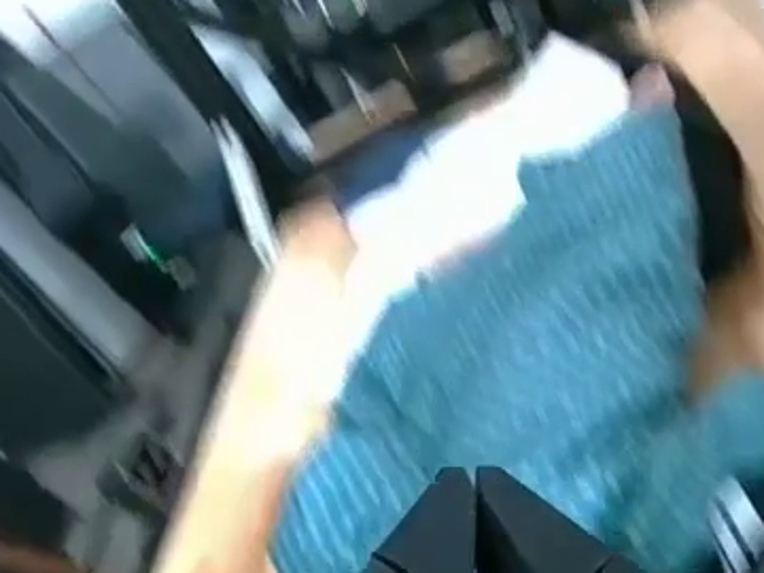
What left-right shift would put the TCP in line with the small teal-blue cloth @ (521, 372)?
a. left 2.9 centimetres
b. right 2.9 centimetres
b.
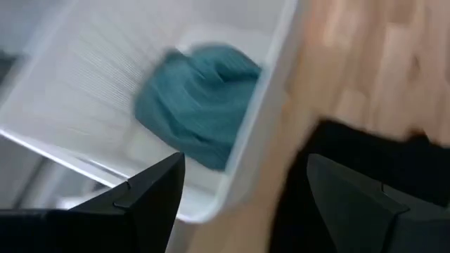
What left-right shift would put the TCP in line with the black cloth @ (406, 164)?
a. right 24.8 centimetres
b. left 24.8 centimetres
a.
